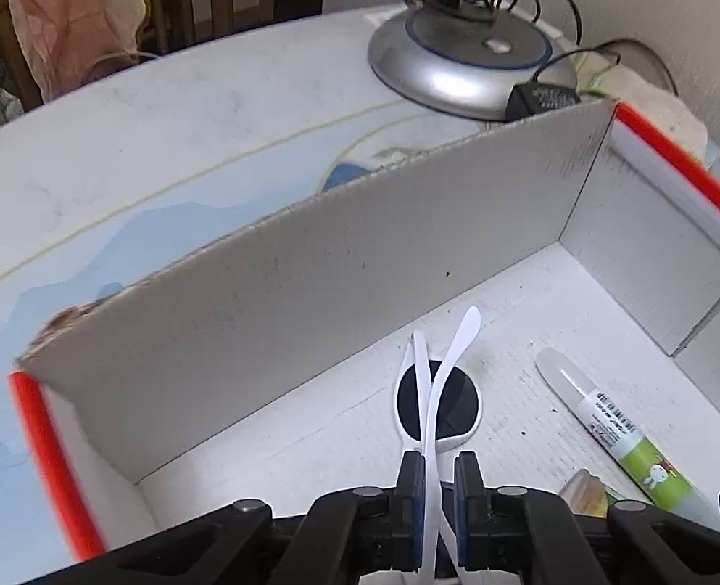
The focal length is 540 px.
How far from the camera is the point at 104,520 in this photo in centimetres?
13.2

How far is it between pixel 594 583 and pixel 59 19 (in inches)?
39.87

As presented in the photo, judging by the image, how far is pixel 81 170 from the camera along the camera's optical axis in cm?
34.8

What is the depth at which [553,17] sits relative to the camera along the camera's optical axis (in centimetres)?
56.4

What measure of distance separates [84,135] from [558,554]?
16.58 inches

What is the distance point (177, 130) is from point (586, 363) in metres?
0.32

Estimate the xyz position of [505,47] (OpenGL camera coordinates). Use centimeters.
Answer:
(11.3, 20.6, -40.8)

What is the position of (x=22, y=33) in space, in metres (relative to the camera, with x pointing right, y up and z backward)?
(-0.586, 0.442, -0.714)

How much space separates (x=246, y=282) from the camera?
184mm

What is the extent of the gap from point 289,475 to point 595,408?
0.15m

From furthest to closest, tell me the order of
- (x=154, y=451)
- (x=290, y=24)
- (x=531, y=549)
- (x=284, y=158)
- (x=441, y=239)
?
1. (x=290, y=24)
2. (x=284, y=158)
3. (x=441, y=239)
4. (x=154, y=451)
5. (x=531, y=549)

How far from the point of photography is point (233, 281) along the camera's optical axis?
7.06 inches

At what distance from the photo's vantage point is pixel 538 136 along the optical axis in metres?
0.22

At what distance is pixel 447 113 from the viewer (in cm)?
39.9

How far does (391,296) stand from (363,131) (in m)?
0.17

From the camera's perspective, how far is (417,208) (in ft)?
0.70

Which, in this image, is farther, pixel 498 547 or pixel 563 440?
pixel 563 440

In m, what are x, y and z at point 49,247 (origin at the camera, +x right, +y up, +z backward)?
(-0.200, 0.032, -0.307)

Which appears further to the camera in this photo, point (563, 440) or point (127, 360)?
point (563, 440)

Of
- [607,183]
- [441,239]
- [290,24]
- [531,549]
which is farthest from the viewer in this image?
[290,24]

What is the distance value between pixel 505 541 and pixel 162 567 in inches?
2.50

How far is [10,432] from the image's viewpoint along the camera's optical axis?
0.773 feet
